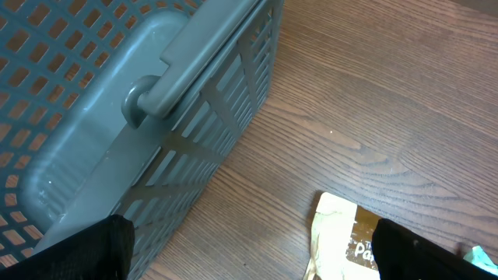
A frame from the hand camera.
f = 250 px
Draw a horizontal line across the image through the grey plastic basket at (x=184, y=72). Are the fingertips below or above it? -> below
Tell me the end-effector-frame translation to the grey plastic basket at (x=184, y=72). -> left 1 in, then up 2 in, then forward 2 in
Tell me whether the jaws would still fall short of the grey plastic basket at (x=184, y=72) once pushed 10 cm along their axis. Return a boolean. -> false
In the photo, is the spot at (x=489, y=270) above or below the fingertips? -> below
